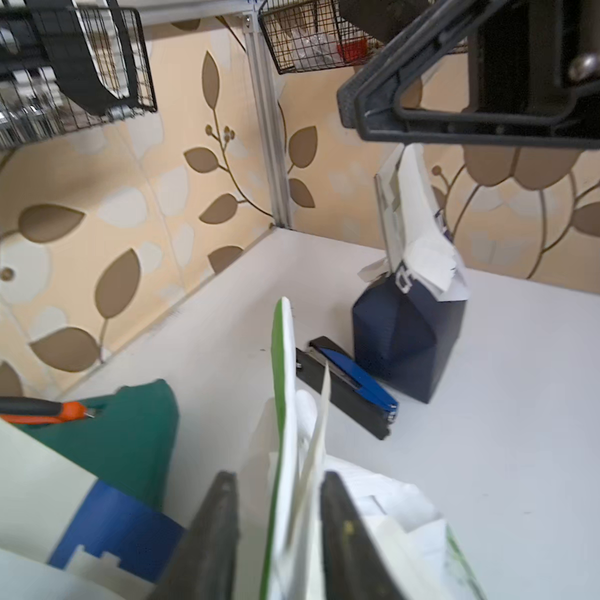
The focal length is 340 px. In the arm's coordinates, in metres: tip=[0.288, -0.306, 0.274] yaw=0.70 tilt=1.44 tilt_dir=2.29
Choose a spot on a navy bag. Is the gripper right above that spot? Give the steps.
Navy bag: at (408, 337)
Where the gripper would land: below the image
Offset right in the image ≈ 0.114 m
Offset up in the image ≈ 0.215 m
Image right, in the arm's axes = (cos(yaw), sin(yaw)) = (cos(0.70), sin(0.70)) = (0.765, 0.644)
Image up, in the arm's axes = (-sin(yaw), cos(yaw)) = (-0.644, 0.765)
Move = offset right × image right + offset up × image up = 0.114 × (0.765, 0.644) + 0.215 × (-0.644, 0.765) = (-0.051, 0.238) m
Target = tip + move = (0.288, -0.306) + (-0.051, 0.238) = (0.237, -0.068) m
Length of the move = √((-0.051)² + 0.238²) = 0.243 m
Lined up (within 0.02 m)? 0.243 ≥ 0.02, so no
